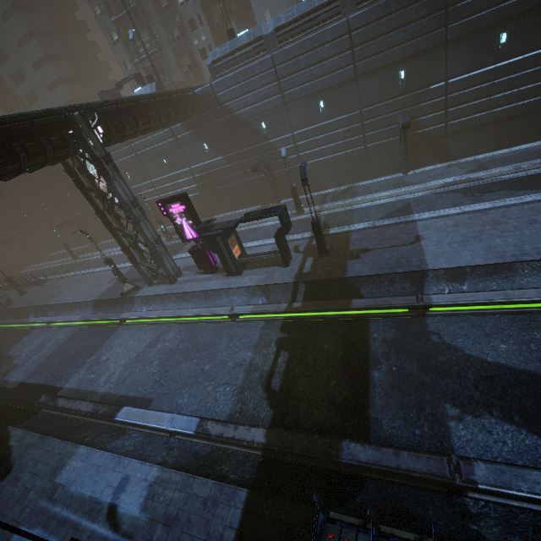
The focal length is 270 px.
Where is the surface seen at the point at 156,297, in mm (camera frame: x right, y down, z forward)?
(-8656, 2092, 20594)

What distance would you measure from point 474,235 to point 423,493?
12072mm

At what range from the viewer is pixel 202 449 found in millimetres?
10516

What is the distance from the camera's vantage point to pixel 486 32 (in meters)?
17.9

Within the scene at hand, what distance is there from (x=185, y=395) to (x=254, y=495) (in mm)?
6414

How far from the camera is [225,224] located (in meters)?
17.5

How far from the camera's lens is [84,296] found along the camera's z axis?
2517cm

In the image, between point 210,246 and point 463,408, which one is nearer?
point 463,408

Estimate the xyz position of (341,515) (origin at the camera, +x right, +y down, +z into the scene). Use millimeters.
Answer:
(1805, 6184, 6836)

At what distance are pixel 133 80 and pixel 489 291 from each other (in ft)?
164

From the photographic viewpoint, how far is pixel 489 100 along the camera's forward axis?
19.7 metres

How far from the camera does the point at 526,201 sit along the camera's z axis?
1486 cm

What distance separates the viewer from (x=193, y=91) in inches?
973

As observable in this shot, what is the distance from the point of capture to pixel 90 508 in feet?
29.8

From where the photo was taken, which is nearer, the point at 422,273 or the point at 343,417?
the point at 343,417

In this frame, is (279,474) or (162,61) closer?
(279,474)

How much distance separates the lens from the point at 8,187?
1567 inches

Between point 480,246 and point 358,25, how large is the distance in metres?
17.8

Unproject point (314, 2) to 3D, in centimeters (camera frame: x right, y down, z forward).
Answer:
(318, -1960, 1975)

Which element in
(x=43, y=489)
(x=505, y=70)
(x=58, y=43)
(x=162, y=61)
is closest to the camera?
(x=43, y=489)

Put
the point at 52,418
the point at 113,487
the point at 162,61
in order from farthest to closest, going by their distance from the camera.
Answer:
the point at 162,61 > the point at 52,418 > the point at 113,487

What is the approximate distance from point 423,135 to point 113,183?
2359 centimetres

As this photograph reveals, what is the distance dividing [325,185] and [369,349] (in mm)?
19236
